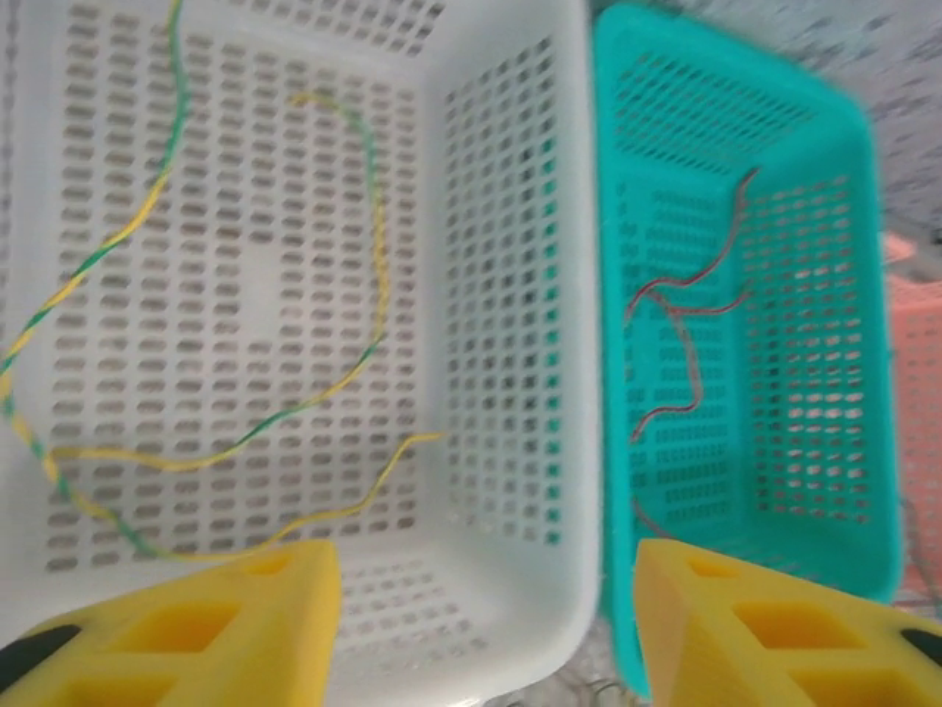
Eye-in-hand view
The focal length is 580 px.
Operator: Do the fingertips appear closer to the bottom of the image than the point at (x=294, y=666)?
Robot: No.
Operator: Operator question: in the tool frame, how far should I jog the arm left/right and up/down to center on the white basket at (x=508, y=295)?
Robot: 0.012 m right, then 0.028 m down.
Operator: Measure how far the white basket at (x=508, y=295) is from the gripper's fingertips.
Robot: Approximately 0.212 m.
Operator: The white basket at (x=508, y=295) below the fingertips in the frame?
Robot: No.
